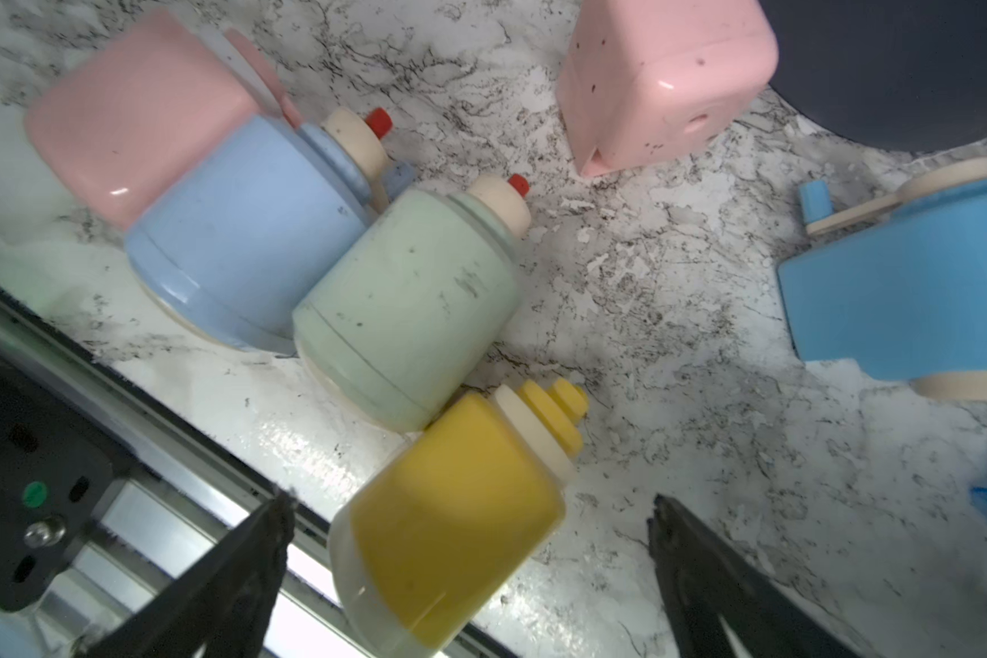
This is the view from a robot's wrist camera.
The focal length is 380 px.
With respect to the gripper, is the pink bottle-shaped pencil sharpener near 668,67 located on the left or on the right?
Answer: Right.
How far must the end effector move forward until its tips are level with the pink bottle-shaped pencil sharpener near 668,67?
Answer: Close to 9.5 centimetres.
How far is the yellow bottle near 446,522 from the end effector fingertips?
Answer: Around 1.0 centimetres to the yellow bottle near 446,522.
